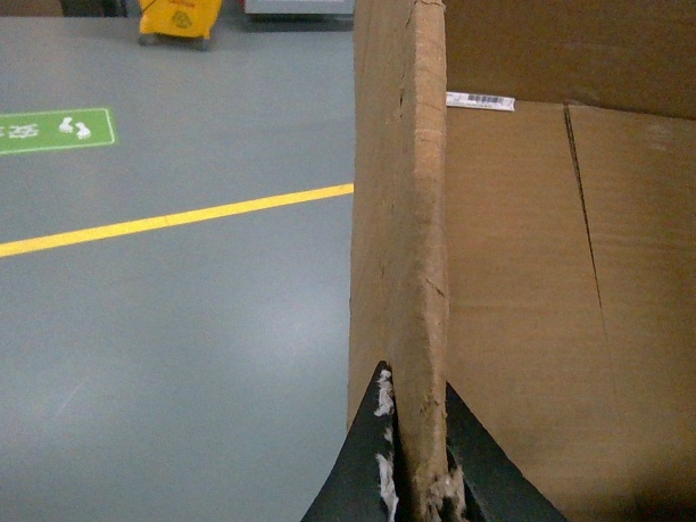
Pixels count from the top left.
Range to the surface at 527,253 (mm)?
286
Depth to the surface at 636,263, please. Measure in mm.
290
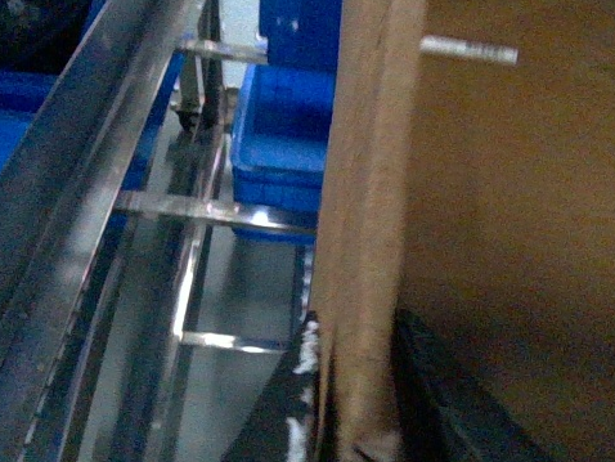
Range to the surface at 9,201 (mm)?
295
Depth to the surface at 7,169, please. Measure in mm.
291
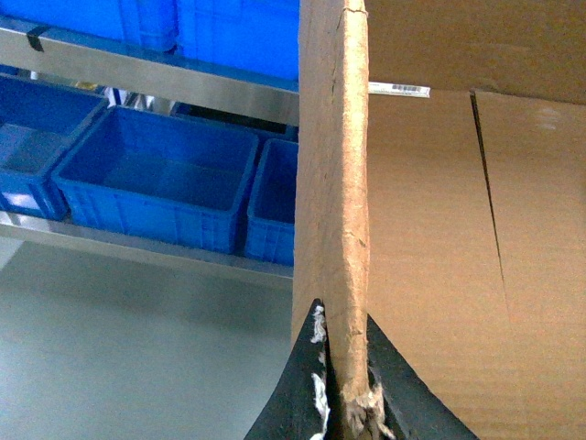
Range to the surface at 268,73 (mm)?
581
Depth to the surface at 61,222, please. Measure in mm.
901
